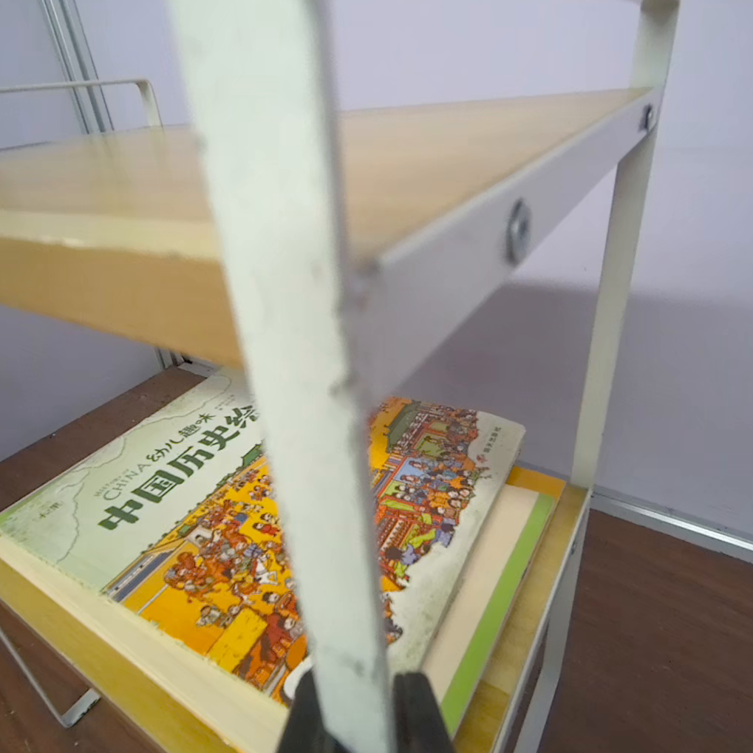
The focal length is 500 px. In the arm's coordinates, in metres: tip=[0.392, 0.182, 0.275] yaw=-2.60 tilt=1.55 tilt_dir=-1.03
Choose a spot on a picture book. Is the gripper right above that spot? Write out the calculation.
Picture book: at (245, 524)
Going straight down, the gripper lands: below the image
Error right in the image ~ -0.056 m
Error up in the image ~ 0.141 m
Image right, in the arm's axes = (cos(yaw), sin(yaw)) = (cos(-2.60), sin(-2.60)) = (-0.857, -0.516)
Image up, in the arm's axes = (-sin(yaw), cos(yaw)) = (0.516, -0.857)
Move = error right * image right + error up * image up = -0.056 * (-0.857, -0.516) + 0.141 * (0.516, -0.857) = (0.121, -0.092) m
Target = tip + move = (0.392, 0.182) + (0.121, -0.092) = (0.513, 0.090) m
Length of the move = sqrt(0.121**2 + (-0.092)**2) = 0.152 m
Lined up (within 0.02 m)? 0.152 >= 0.02, so no
